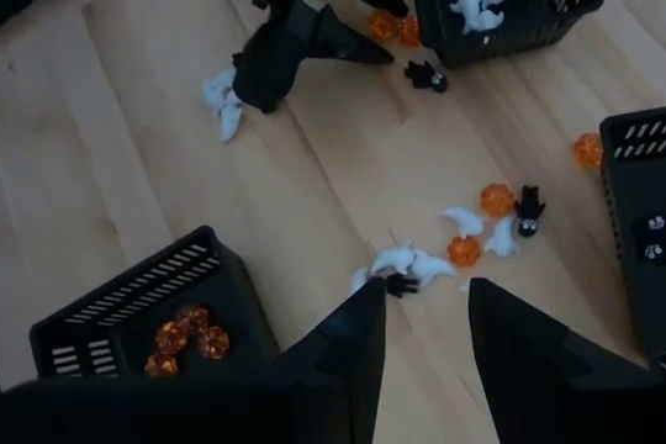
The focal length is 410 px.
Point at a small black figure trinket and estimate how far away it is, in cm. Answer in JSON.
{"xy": [530, 209], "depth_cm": 27.2}
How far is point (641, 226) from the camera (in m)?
0.260
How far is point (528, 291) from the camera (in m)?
0.272
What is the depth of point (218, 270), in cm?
31.3
